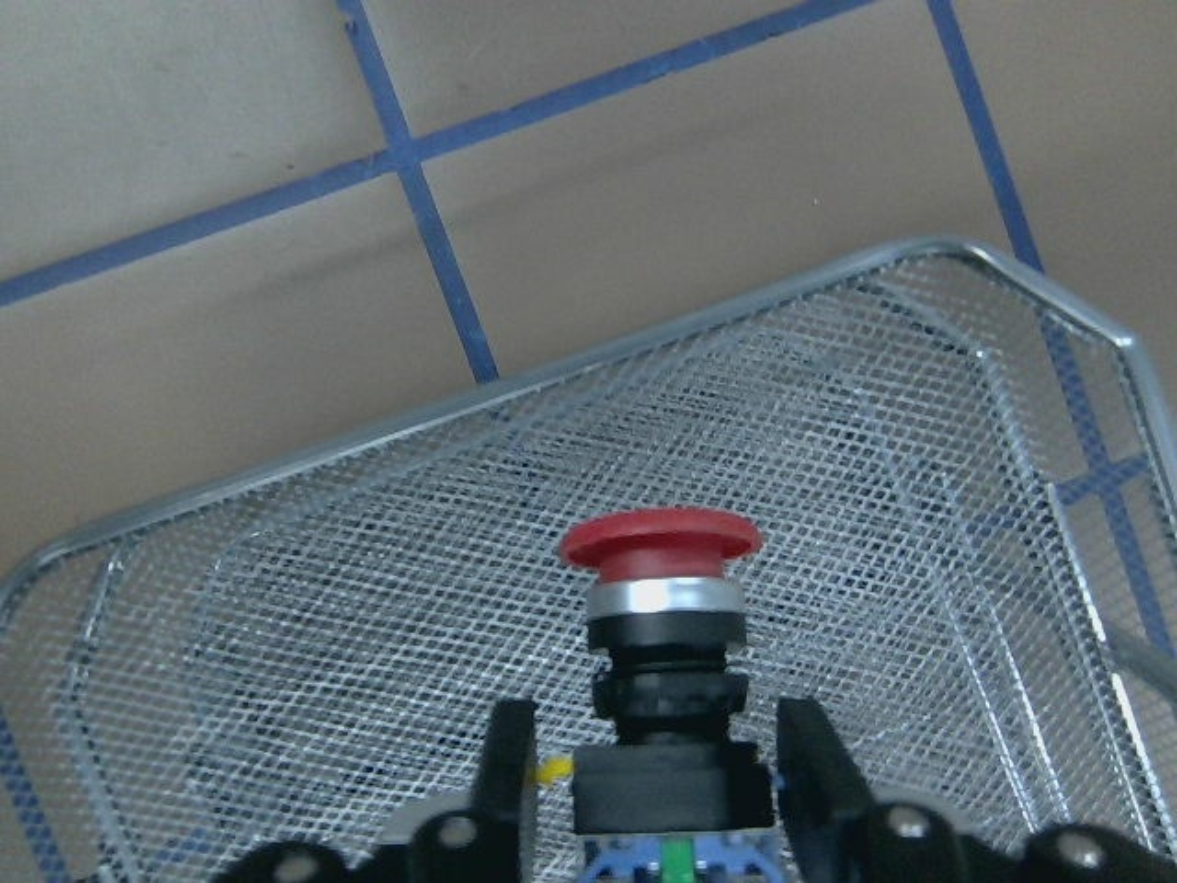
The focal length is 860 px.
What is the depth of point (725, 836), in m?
0.110
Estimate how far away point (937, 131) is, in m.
0.369
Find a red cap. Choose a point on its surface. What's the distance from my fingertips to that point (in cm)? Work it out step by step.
Where the fingertips would meet: pixel (655, 749), depth ~ 16.0 cm
Red cap: pixel (648, 543), depth ~ 15.2 cm
Ahead = object depth - fingertip depth = 15.2 - 16.0 = -0.8 cm
Right of the fingertips ~ -0.2 cm
Down from the fingertips ~ -4.0 cm
Distance = sqrt(ahead**2 + right**2 + down**2) = sqrt((-0.8)**2 + (-0.2)**2 + (-4.0)**2) = 4.1 cm
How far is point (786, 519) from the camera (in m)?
0.356
